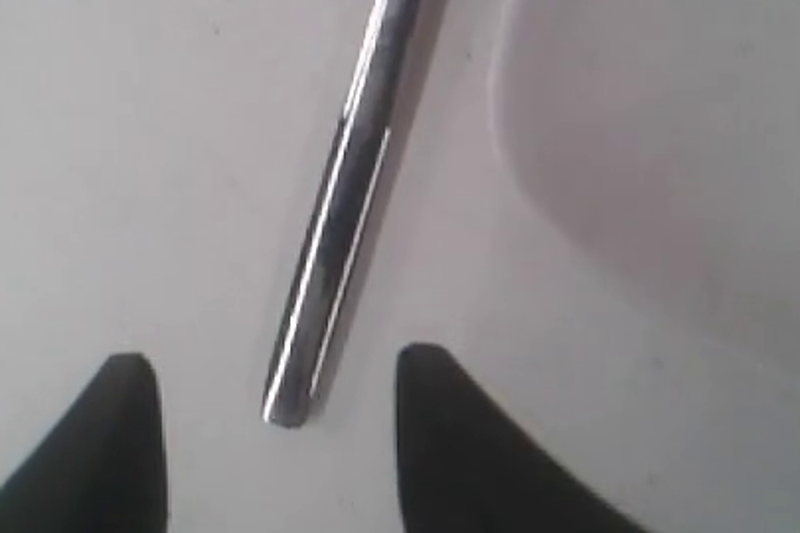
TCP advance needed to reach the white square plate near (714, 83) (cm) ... 6.4
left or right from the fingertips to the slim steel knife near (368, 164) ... right
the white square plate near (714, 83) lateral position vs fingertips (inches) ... right by 3.0
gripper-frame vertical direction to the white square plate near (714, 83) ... up
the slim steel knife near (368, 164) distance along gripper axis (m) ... 0.074
